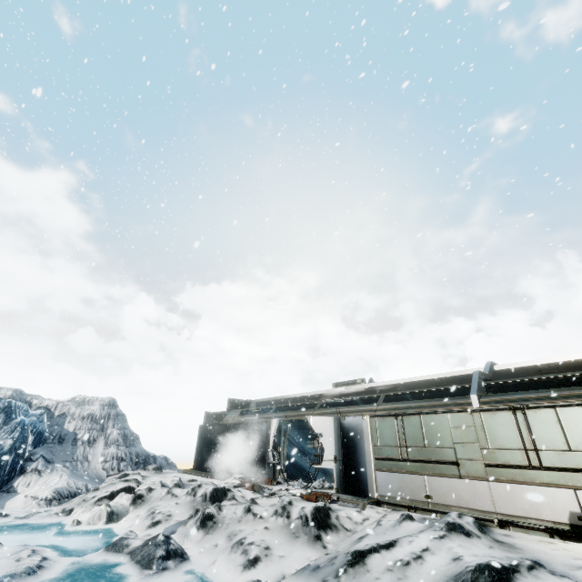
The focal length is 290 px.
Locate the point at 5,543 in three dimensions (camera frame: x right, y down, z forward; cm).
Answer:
(-936, 829, 955)

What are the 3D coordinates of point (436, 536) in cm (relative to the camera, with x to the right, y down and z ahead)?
(306, 516, 611)

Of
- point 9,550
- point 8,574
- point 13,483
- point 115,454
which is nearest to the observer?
point 8,574

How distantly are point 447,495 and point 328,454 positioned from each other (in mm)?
4460

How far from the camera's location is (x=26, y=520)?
36.2 ft

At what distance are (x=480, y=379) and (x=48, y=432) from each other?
24691 millimetres

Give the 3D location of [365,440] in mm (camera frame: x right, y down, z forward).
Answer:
(2861, 5775, 11234)

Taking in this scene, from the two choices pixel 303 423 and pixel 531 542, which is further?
pixel 303 423

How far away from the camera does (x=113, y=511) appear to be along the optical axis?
1111cm

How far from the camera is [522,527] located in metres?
7.24

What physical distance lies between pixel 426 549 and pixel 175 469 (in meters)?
22.9

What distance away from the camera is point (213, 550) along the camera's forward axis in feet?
26.0

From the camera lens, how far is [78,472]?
1686cm

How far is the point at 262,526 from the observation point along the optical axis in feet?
27.5

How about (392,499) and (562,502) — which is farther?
(392,499)

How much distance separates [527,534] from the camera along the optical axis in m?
7.13

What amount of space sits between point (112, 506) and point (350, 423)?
1005 centimetres

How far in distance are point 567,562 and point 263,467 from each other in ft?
40.2

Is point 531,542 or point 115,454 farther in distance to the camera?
point 115,454

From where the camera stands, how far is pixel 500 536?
22.7 ft

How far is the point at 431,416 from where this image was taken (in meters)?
9.62

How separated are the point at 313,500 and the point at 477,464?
5.37 metres

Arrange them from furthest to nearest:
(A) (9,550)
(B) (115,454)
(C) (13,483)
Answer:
(B) (115,454)
(C) (13,483)
(A) (9,550)
